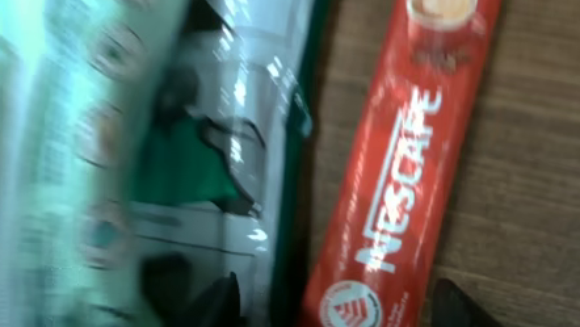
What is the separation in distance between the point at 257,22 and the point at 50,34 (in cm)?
4.9

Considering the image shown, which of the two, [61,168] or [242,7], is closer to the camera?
[61,168]

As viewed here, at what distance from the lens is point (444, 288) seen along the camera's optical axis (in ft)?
0.276

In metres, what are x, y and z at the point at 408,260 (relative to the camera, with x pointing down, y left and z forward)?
(0.024, -0.029, 0.103)

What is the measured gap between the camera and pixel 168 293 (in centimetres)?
11.2

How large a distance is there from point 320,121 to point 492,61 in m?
0.053

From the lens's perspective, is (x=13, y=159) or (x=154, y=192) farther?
(x=154, y=192)

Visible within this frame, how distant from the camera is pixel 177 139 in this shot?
0.384 feet

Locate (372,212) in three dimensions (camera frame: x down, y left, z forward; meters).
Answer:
(0.012, -0.021, 0.106)

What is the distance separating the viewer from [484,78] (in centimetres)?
11.5

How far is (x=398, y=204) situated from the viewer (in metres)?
0.105

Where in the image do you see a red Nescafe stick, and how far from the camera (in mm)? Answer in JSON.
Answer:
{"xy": [403, 170], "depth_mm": 106}

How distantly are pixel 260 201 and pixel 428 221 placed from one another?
0.139ft

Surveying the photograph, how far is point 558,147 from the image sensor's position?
10.9 centimetres

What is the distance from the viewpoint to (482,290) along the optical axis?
108 mm

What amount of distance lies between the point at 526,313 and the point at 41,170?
0.383 ft

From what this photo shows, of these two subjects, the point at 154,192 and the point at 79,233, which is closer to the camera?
the point at 79,233

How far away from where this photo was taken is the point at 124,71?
0.094 meters
